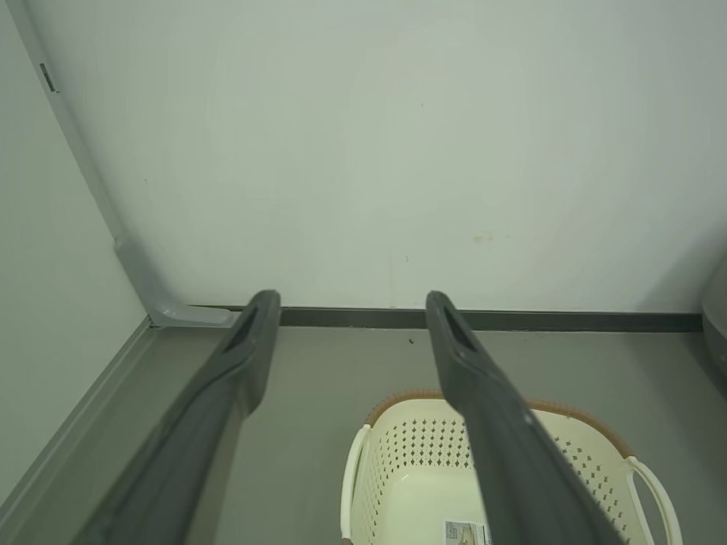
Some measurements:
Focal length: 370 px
* **pixel [413, 250] or pixel [295, 104] in front:** pixel [295, 104]
* **true distance pixel [333, 397] to pixel [205, 153]:** 0.452m
* **camera range to pixel [208, 76]:** 0.509m
* **closer to viewer pixel [498, 31] vs pixel [205, 153]:** pixel [498, 31]
* **pixel [400, 504] camera range:** 0.477m
* **pixel [333, 397] distance to camera:** 0.623m
